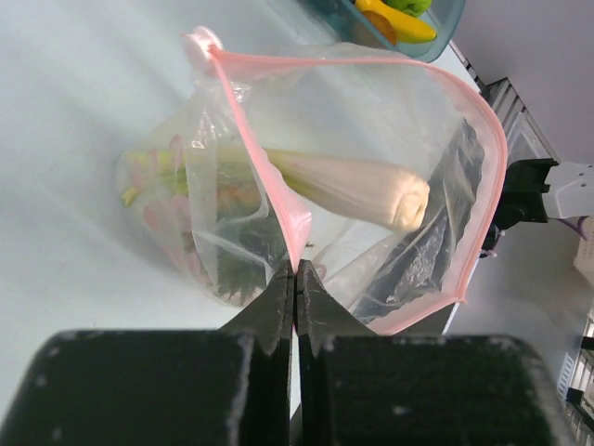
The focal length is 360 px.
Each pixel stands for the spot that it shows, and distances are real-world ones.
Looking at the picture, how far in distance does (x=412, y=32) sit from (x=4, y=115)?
49.7 centimetres

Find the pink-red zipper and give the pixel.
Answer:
(290, 216)

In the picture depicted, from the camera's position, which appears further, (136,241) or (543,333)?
(543,333)

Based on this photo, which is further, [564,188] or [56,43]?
[564,188]

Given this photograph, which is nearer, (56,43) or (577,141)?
(56,43)

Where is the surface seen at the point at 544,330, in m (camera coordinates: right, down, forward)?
(0.486, 0.208, 0.715)

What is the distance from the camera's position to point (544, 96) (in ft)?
2.32

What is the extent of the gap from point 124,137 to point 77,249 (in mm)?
121

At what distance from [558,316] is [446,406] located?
90.1 cm

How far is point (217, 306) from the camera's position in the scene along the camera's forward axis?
40.4 cm

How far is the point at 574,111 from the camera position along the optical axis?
703 mm

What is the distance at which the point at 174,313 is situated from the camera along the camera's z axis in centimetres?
38.2

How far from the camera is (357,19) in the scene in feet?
1.51

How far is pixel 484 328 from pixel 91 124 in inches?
25.81

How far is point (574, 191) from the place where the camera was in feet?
1.47

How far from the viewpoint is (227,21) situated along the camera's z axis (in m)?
0.44

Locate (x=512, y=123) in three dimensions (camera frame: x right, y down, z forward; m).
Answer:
(0.423, -0.205, 0.715)

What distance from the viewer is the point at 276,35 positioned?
47.1 cm
